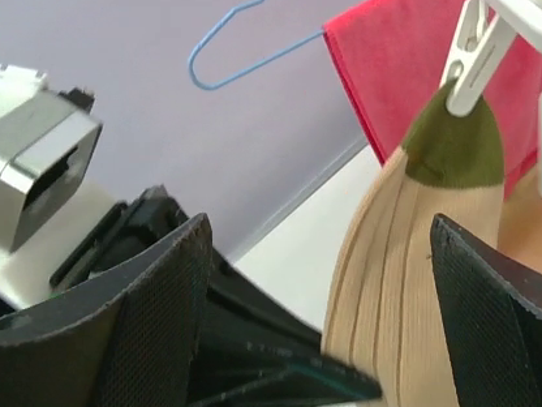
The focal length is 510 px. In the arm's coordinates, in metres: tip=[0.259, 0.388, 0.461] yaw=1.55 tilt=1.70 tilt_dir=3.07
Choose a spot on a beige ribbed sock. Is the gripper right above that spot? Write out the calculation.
Beige ribbed sock: pixel (383, 328)
Going straight down, the gripper lands at: (395, 358)
Error right in the picture: about -0.001 m
Error up in the picture: about 0.011 m
Picture right, in the arm's axes = (cos(yaw), sin(yaw)) = (cos(1.55), sin(1.55)) = (0.021, 1.000)
Picture up, in the arm's axes = (-sin(yaw), cos(yaw)) = (-1.000, 0.021)
Move = error right * picture right + error up * picture up = -0.001 * (0.021, 1.000) + 0.011 * (-1.000, 0.021) = (-0.011, -0.001) m
New position = tip + move = (0.259, 0.388) + (-0.011, -0.001) = (0.248, 0.387) m
Length of the move = sqrt((-0.011)^2 + (-0.001)^2) = 0.011 m
Lined up (within 0.02 m)? 0.011 < 0.02, so yes
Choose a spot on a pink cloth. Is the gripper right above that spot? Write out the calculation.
Pink cloth: pixel (388, 45)
Going straight down, the gripper lands at: (395, 358)
Error right in the picture: about 0.020 m
Error up in the picture: about 0.272 m
Picture right, in the arm's axes = (cos(yaw), sin(yaw)) = (cos(1.55), sin(1.55)) = (0.021, 1.000)
Picture up, in the arm's axes = (-sin(yaw), cos(yaw)) = (-1.000, 0.021)
Move = error right * picture right + error up * picture up = 0.020 * (0.021, 1.000) + 0.272 * (-1.000, 0.021) = (-0.272, 0.026) m
New position = tip + move = (0.259, 0.388) + (-0.272, 0.026) = (-0.013, 0.414) m
Length of the move = sqrt((-0.272)^2 + 0.026^2) = 0.273 m
Lined up (within 0.02 m)? 0.273 >= 0.02, so no
